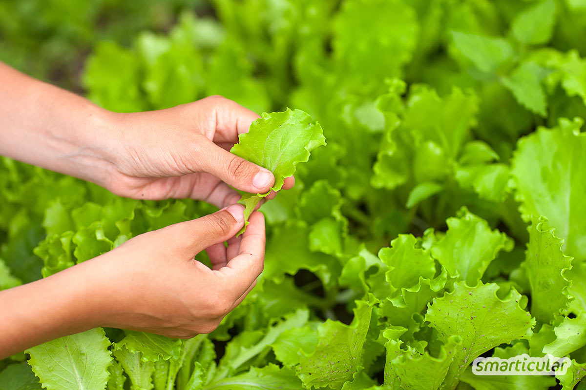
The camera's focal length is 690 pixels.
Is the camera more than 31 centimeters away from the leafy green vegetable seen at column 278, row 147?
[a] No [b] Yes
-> b
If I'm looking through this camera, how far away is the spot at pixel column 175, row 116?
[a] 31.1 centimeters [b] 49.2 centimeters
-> b
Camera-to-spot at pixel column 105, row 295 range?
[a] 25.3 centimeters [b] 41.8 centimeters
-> b
